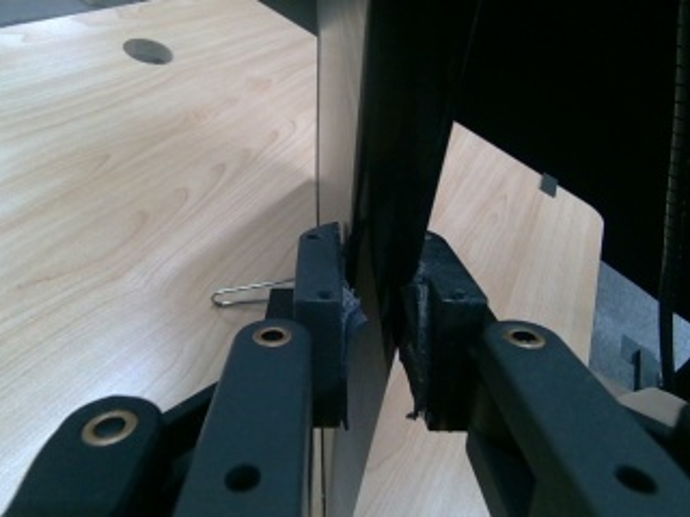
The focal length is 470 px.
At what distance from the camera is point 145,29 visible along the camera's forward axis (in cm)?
49.9

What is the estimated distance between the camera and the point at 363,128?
74 millimetres

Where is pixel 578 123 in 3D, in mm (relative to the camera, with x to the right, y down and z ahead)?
(551, -318, 1129)

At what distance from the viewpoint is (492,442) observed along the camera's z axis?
7.7 centimetres

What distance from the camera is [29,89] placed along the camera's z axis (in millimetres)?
372

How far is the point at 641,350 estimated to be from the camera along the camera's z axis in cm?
152.7

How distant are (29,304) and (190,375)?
0.330ft

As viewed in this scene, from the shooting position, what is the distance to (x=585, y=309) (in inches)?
17.91

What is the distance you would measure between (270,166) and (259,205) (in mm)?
54

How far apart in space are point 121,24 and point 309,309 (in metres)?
0.535

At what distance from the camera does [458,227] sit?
467 millimetres

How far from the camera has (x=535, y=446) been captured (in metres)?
0.058

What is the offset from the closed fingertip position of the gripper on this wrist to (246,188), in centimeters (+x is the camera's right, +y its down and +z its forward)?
(-8.7, -6.1, 27.7)

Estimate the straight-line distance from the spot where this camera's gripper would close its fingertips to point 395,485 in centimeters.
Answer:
20.7

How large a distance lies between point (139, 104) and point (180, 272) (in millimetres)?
193

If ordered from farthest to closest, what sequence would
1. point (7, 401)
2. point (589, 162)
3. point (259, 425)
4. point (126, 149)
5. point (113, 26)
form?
point (589, 162) → point (113, 26) → point (126, 149) → point (7, 401) → point (259, 425)

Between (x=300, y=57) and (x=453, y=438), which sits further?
(x=300, y=57)

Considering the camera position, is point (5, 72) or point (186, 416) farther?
point (5, 72)

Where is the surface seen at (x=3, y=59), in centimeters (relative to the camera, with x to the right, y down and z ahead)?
(-29.3, -17.1, 38.3)

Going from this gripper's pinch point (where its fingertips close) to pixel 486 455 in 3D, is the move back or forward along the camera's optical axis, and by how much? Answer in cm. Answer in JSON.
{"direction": "back", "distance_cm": 3.7}

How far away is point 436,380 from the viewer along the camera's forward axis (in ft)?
0.275

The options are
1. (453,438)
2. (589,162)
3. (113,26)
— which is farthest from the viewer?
(589,162)

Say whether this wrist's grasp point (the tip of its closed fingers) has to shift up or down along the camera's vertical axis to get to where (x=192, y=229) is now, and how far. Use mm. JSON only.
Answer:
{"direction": "up", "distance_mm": 23}

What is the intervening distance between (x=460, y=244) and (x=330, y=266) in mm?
374

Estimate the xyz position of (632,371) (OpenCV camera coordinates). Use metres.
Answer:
(0.883, 0.348, 1.477)

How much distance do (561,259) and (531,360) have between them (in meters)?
0.471

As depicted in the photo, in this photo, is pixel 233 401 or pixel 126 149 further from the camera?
pixel 126 149
